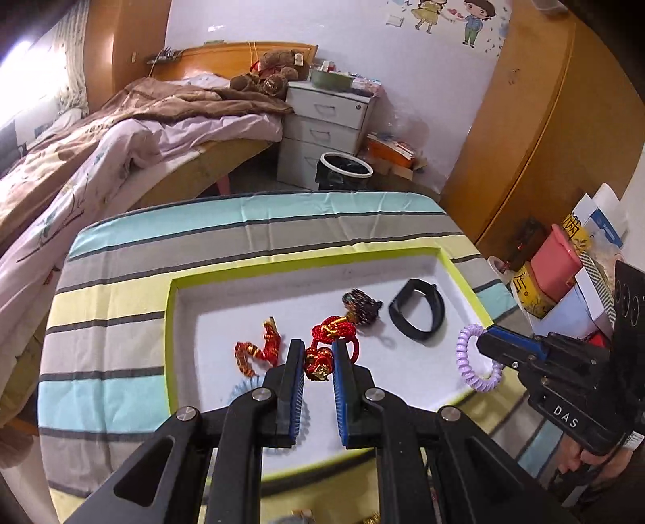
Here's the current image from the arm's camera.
The spot at (515, 262) has a depth from the camera of 79.0cm.
The spot at (399, 156) sits 122.8cm from the camera.
The spot at (165, 179) is at a depth of 57.1cm.
The spot at (467, 248) has a depth from the camera of 33.4cm.
As the crow flies, the spot at (306, 460) to the spot at (218, 84) is 170.7cm.
Along the camera's viewing axis, the spot at (218, 84) is 104.1cm out.
Along the camera's viewing axis, the spot at (306, 460) is 13.6cm out.
The distance between the lens and the spot at (378, 247) is 29.1cm.
